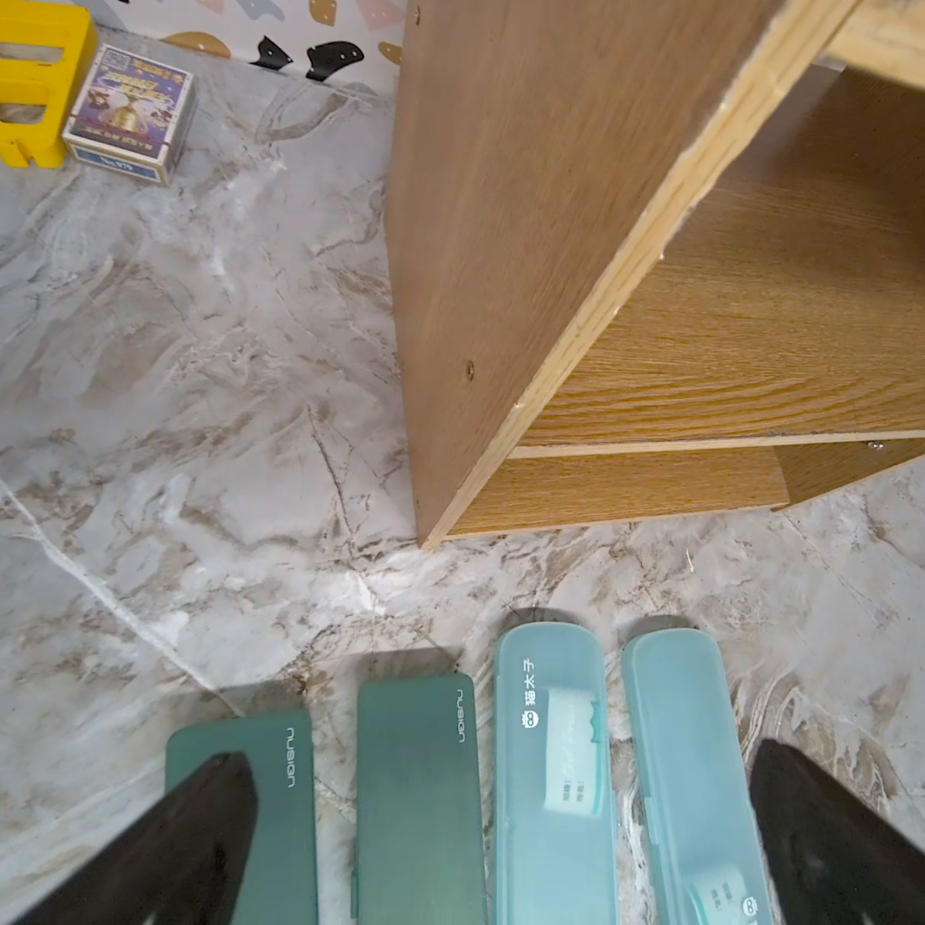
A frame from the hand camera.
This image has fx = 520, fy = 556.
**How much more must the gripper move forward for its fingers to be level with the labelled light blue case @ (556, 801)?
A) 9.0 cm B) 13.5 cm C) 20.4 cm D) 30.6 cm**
B)

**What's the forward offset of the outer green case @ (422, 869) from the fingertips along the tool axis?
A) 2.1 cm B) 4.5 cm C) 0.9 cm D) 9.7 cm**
D)

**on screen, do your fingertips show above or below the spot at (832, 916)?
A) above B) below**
A)

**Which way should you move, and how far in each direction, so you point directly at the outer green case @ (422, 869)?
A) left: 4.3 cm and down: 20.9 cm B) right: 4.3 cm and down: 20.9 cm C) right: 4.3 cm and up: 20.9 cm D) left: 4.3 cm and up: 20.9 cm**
A)

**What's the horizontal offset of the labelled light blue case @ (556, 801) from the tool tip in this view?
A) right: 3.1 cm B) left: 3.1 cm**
A)

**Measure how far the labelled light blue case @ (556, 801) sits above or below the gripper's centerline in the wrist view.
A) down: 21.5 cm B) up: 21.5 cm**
A)

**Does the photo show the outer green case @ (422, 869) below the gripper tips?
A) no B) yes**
B)

